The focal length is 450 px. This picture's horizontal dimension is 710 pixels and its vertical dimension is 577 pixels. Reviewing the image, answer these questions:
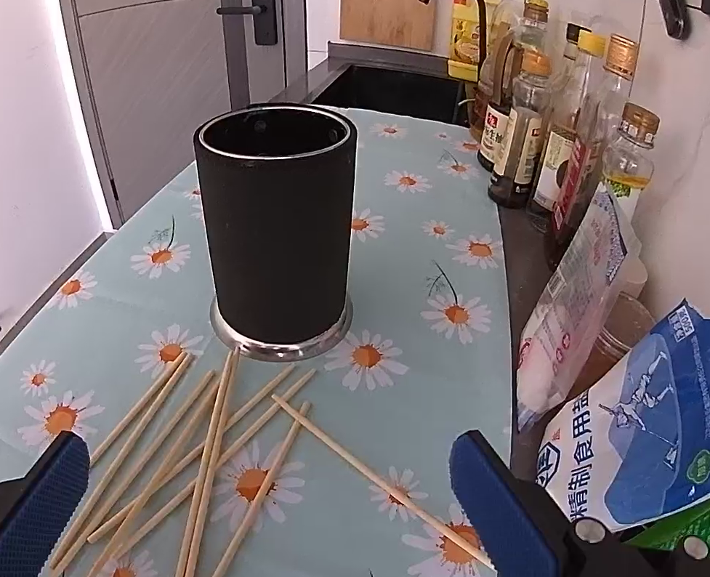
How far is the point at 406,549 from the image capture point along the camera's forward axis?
23.5cm

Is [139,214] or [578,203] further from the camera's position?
[139,214]

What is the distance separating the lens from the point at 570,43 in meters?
0.44

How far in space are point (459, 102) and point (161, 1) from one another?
0.98m

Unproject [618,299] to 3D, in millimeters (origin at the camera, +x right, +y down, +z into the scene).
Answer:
(204, 5, 300)

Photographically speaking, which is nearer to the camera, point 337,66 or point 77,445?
point 77,445

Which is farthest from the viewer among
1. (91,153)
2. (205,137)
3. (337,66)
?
(91,153)

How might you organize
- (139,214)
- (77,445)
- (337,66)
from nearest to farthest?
(77,445), (139,214), (337,66)

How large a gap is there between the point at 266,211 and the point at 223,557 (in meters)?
0.21

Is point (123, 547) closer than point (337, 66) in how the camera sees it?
Yes

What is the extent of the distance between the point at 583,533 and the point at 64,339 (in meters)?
0.39

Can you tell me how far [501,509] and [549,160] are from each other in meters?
0.47

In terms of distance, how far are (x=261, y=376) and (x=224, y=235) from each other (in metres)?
0.11

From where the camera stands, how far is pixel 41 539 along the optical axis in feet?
0.21

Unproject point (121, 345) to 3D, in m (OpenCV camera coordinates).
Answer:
(-0.191, 0.046, 0.330)

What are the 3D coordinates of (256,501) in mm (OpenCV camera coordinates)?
(-56, 131, 246)

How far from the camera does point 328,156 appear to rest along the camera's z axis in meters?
0.25

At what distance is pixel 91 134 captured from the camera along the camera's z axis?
4.915 ft

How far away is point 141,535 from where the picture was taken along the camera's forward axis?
0.22 metres

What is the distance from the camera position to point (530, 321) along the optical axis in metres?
0.36

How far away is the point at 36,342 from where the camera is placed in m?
0.32

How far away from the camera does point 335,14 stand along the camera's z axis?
1.10m

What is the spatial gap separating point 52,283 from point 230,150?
66.74 inches
